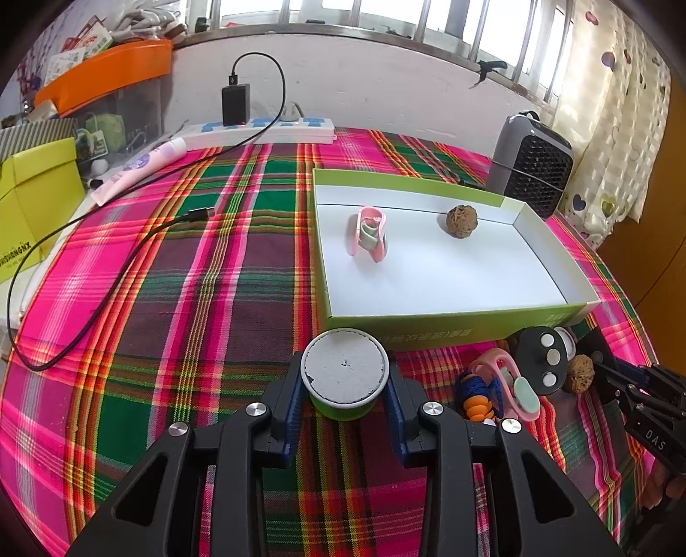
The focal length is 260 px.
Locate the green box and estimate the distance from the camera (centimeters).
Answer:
(429, 330), 12.5 centimeters

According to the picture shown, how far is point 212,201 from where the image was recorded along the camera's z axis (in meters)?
0.21

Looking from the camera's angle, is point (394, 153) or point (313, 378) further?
point (394, 153)

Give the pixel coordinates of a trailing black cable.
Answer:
(114, 287)

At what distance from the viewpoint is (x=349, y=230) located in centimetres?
20.4

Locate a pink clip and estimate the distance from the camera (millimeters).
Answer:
(371, 234), 187 millimeters

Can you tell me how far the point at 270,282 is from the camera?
0.16 m

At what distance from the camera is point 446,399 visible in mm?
125

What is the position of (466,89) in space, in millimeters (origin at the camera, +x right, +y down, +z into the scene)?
(281, -458, 420)

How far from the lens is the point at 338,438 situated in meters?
0.11

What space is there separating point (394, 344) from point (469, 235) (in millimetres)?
149

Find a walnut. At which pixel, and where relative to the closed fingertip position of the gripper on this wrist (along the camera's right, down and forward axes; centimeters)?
(462, 221), offset (10.3, -9.5, 7.4)

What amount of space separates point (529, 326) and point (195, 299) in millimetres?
216

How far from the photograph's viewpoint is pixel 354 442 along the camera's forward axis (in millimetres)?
107

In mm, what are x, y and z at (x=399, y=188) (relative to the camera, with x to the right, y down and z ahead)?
(51, -92, 219)

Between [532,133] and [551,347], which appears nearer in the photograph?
[551,347]

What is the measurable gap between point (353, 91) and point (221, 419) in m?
0.58

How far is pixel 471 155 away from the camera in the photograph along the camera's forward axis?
0.46 m

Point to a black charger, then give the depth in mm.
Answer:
[236,105], 293 mm

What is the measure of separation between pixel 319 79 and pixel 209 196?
385mm

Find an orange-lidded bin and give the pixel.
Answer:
[107,73]

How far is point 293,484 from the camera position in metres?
0.09

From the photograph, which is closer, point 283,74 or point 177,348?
point 177,348
